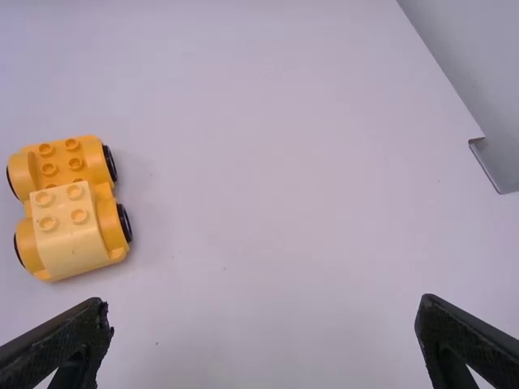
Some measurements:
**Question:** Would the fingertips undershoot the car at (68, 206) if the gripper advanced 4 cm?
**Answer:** yes

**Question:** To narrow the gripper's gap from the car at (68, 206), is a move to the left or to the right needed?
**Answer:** left

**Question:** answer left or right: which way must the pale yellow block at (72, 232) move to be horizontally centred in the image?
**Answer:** right

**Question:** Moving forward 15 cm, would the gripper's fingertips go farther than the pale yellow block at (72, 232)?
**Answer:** yes

